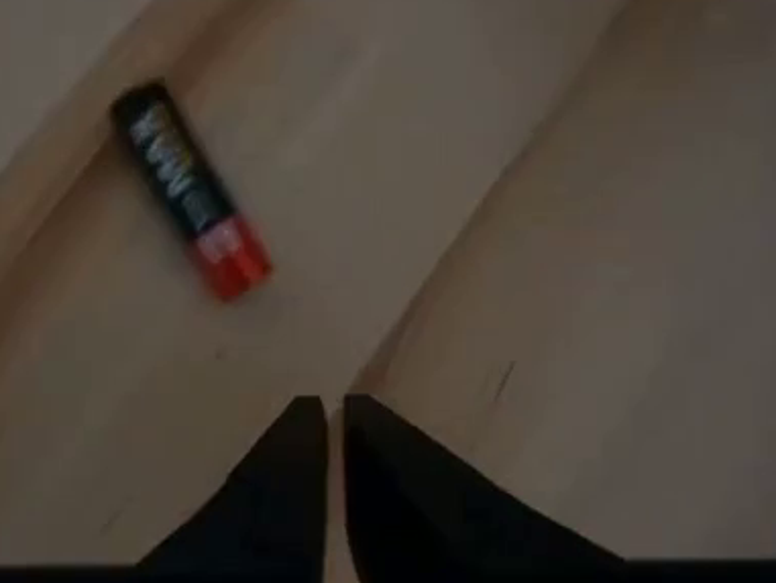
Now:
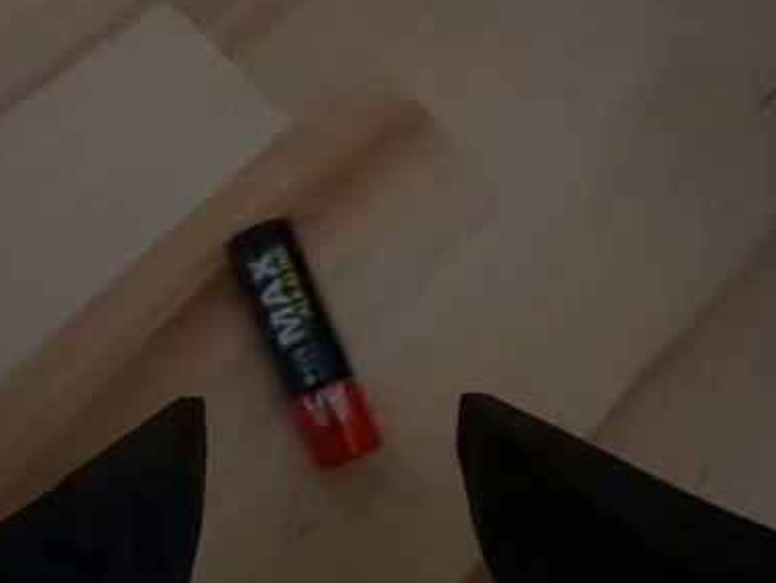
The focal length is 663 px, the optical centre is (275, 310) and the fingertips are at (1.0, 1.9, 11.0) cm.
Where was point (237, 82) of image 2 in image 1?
out of view
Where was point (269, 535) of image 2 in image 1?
[188, 362]
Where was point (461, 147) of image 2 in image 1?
[317, 0]
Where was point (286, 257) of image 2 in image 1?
[165, 117]
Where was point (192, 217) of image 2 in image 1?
[73, 93]
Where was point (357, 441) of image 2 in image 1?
[250, 271]
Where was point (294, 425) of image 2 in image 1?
[193, 265]
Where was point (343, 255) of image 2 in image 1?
[219, 108]
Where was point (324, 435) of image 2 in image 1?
[221, 270]
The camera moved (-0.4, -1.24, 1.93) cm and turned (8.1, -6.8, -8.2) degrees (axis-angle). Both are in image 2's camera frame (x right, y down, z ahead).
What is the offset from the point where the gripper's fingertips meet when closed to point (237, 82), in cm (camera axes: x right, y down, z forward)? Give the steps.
In image 1: out of view, so can't triangulate
Depth by eye ≈ 14.7 cm
Right of the camera = (x - centre x) × depth / focal length = (237 - 275) × 14.7 / 663 = -0.8 cm
Down from the camera = (y - centre y) × depth / focal length = (82 - 310) × 14.7 / 663 = -5.1 cm
From the fingertips = (right, down, depth) - fingertips = (-0.8, -5.1, 14.7) - (1.0, 1.9, 11.0) = (-1.8, -7.0, 3.7) cm
Would the fingertips close on that exact spot? no
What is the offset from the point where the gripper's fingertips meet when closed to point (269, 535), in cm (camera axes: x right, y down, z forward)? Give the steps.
In image 1: (188, 362)
Lens distortion: small
Corrected for the turn = (188, 362) rotated by (-8.1, 6.8, 8.2) degrees = (253, 449)
Parallax in y = 449 - 535 = -86 px
Pixels from centre = 449 - 310 = 139 px
Depth = (focal length × move down - pixels from centre × move ahead) / parallax = (663 × (-1.24) - 139 × 1.93) / (-86) = (-822.12 - 268.27) / (-86) = -1090.39 / (-86) = 12.7 cm
Right of the camera = (x - centre x) × depth / focal length = (269 - 275) × 12.7 / 663 = -0.1 cm
Down from the camera = (y - centre y) × depth / focal length = (535 - 310) × 12.7 / 663 = 4.3 cm
From the fingertips = (right, down, depth) - fingertips = (-0.1, 4.3, 12.7) - (1.0, 1.9, 11.0) = (-1.1, 2.4, 1.7) cm
Would the fingertips close on that exact spot? no
